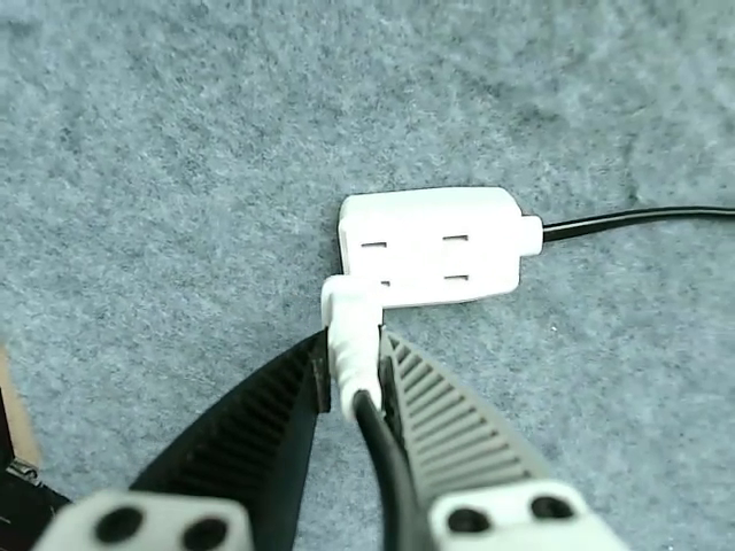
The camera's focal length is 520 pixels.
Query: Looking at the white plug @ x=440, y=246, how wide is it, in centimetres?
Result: 3.3 cm.
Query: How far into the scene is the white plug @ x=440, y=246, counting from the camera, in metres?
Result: 0.139 m.
